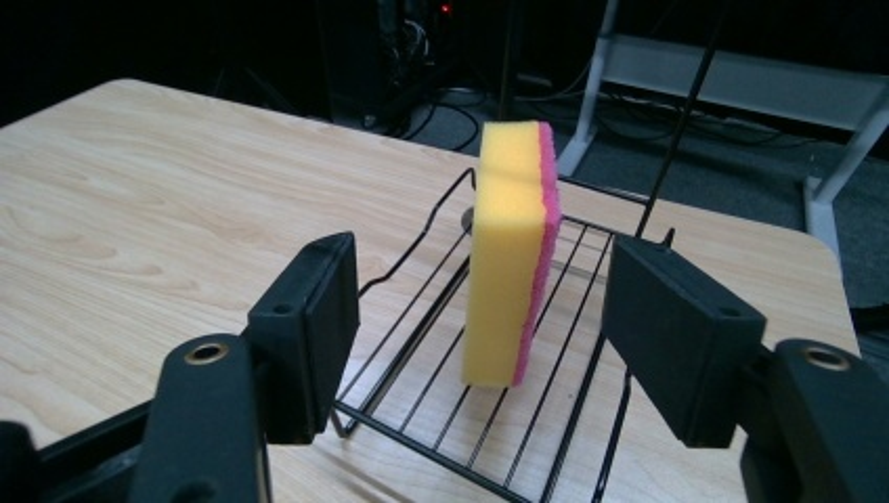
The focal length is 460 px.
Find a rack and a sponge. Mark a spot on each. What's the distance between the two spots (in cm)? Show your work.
Rack: at (495, 434), depth ≈ 24.5 cm
Sponge: at (516, 216), depth ≈ 15.6 cm
Difference across the image ≈ 11.1 cm
Depth difference = 24.5 − 15.6 = 8.9 cm
Straight-line distance = √(difference across the image² + depth difference²) = √(11.1² + 8.9²) = 14.2 cm
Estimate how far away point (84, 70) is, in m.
1.068
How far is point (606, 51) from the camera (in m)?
1.412
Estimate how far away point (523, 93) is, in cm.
199.0
